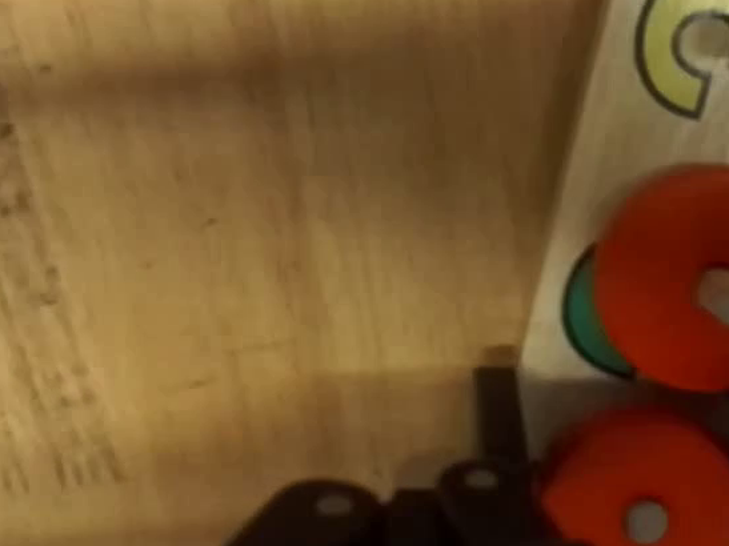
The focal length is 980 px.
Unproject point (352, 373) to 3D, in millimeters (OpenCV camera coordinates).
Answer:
(-2, 18, 179)

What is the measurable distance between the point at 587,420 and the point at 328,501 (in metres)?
0.06

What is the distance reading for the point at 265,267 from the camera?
17.6 centimetres

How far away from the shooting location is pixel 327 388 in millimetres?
180

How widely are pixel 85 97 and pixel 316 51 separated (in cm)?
4.0

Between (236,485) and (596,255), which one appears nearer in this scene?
(596,255)

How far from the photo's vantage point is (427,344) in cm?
17.7

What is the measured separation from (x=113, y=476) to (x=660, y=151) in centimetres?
11.5

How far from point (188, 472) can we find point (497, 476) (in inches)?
3.10

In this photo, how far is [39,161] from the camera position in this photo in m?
0.17

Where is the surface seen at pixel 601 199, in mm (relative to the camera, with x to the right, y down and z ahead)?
(41, -13, 166)

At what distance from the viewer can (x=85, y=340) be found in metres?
0.18

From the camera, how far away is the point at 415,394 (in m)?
0.18

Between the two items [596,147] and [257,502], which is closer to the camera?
[596,147]

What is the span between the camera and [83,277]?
6.98 inches

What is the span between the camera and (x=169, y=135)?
0.563ft

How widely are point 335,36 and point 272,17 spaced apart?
1.1 cm

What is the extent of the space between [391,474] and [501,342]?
0.107 ft

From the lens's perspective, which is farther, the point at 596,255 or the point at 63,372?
the point at 63,372

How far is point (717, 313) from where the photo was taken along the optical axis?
5.98 inches

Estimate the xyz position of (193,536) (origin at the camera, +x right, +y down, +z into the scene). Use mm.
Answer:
(-32, 50, 187)
